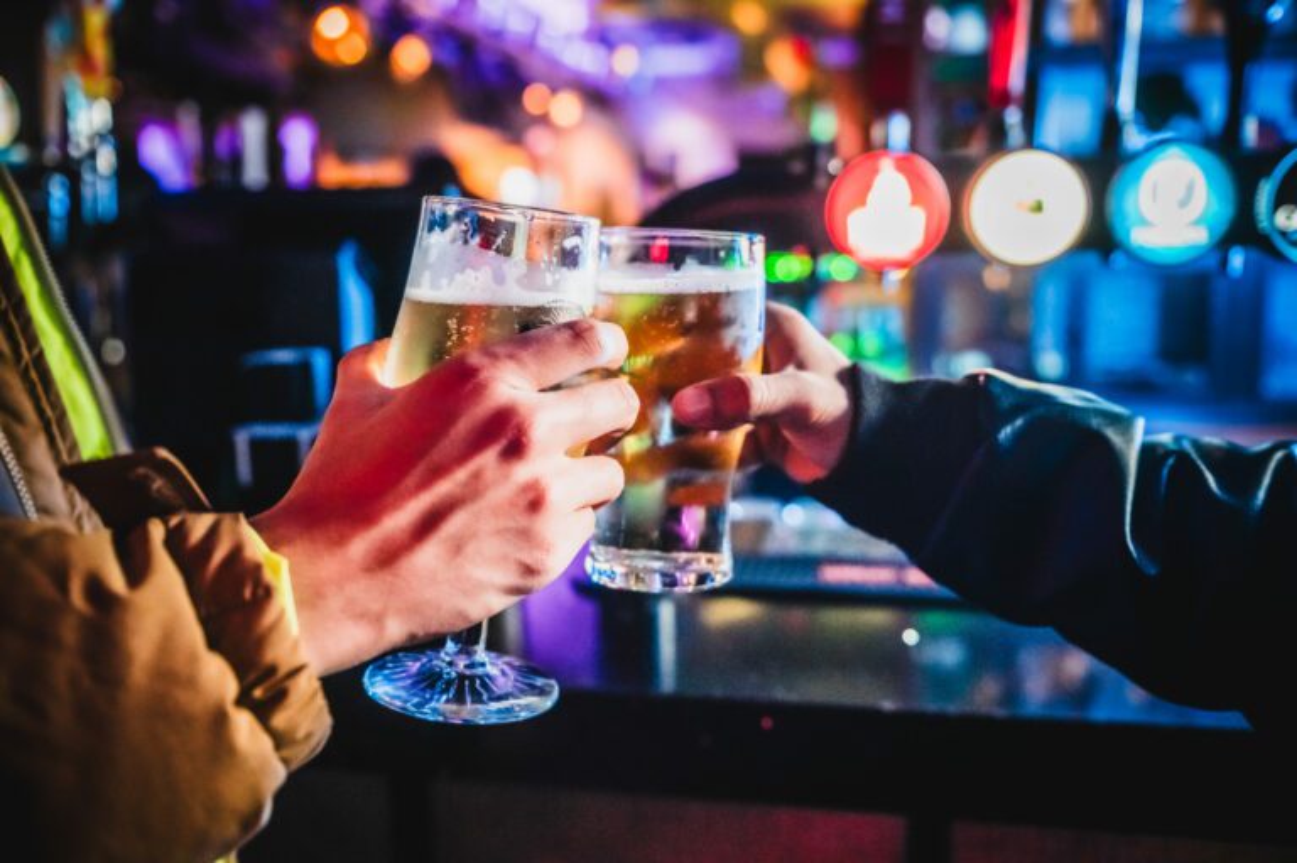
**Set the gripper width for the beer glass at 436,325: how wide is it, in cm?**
~7.6 cm

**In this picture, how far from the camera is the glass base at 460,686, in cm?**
~60.6 cm

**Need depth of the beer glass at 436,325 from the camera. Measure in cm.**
~56.0 cm

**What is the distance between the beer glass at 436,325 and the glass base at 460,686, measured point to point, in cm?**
~14.5 cm

